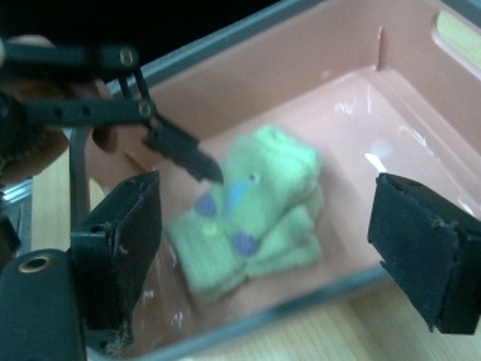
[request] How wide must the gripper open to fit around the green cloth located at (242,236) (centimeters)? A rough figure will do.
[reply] 10 cm
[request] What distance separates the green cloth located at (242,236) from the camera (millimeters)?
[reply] 203 mm
